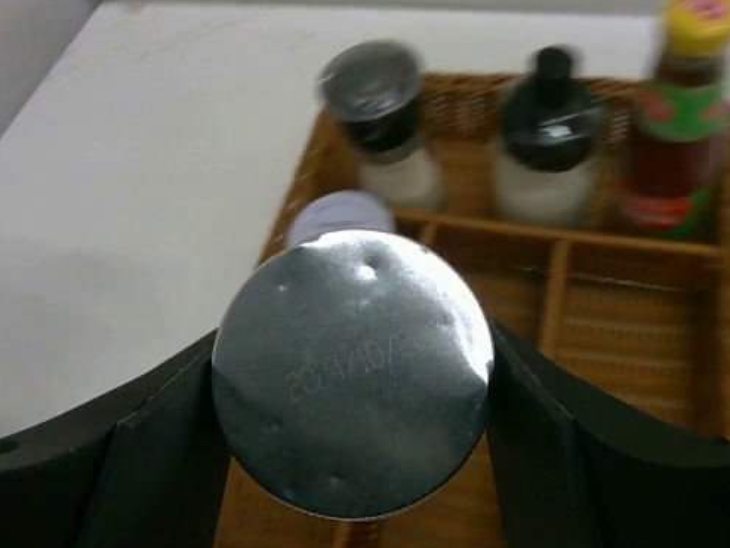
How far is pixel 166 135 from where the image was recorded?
1.847ft

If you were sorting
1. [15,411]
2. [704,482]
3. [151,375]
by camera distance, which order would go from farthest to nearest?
[15,411], [151,375], [704,482]

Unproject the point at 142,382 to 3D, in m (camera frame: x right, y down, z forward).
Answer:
(-0.039, 0.019, 0.104)

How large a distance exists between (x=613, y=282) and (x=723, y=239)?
0.070 metres

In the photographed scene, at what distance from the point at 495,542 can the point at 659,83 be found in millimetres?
255

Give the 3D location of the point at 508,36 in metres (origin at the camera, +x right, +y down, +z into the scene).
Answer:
(0.131, -0.217, 0.522)

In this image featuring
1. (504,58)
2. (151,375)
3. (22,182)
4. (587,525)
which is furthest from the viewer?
(22,182)

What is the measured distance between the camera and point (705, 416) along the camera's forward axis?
1.031 feet

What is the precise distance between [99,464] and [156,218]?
46.9 cm

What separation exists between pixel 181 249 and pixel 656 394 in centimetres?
37.1

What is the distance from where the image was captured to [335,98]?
0.337 m

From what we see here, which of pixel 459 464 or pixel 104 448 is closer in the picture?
pixel 104 448

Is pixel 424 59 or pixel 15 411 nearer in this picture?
pixel 15 411

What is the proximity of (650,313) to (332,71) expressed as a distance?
0.818 feet

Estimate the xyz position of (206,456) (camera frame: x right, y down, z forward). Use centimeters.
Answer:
(-3.2, 3.6, 11.7)

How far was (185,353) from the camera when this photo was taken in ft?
0.400

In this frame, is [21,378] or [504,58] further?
[504,58]

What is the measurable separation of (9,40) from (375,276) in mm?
761

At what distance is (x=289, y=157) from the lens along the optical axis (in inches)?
20.15

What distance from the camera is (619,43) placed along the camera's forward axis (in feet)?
1.603

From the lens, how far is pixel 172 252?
49.2 cm

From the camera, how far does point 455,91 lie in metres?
0.429

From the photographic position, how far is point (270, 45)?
1.946 feet
